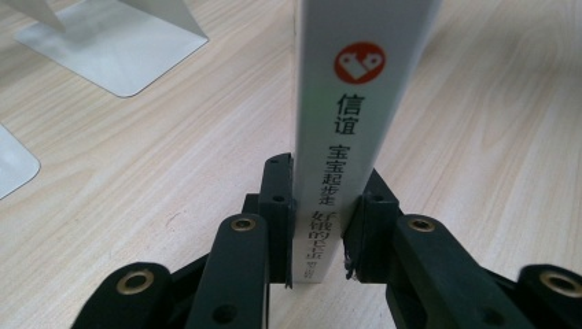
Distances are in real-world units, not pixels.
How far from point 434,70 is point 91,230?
0.250 meters

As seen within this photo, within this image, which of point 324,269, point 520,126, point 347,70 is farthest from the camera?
point 520,126

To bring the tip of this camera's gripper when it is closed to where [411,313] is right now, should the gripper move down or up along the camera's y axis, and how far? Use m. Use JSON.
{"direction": "down", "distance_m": 0.026}

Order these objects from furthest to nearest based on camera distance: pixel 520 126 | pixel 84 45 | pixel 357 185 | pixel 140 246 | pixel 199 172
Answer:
1. pixel 84 45
2. pixel 520 126
3. pixel 199 172
4. pixel 140 246
5. pixel 357 185

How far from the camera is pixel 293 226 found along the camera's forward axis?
8.0 cm

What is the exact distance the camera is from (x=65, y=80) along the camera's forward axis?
210mm

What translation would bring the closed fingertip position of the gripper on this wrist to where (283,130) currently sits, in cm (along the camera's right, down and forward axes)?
(-1.4, -2.9, 7.6)

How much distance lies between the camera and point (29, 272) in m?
0.136

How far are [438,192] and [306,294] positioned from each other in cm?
9.4

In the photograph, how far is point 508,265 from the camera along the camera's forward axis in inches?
5.73

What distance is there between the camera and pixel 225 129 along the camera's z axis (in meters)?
0.189

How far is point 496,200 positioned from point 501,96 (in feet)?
0.307

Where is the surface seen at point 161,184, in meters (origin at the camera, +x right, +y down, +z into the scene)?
(-0.072, 0.011, 0.165)

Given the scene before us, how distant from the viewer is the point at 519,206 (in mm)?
164

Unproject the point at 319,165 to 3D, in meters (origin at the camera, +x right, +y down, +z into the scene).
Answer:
(0.006, 0.000, 0.069)

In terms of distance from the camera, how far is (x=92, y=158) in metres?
0.173

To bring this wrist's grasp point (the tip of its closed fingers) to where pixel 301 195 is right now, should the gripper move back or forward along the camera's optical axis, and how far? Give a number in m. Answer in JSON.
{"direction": "back", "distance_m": 0.036}

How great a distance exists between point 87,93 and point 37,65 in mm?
56

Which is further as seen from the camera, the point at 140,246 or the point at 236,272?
the point at 140,246

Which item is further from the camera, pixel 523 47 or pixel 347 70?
pixel 523 47

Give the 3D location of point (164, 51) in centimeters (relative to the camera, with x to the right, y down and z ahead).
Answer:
(-9.9, -8.9, 23.1)

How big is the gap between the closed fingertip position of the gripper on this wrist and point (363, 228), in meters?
0.039

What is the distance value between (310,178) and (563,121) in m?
0.227

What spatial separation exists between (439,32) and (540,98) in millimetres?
96

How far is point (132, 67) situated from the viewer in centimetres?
21.9

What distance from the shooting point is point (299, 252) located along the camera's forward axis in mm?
99

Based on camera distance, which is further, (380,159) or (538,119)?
(538,119)
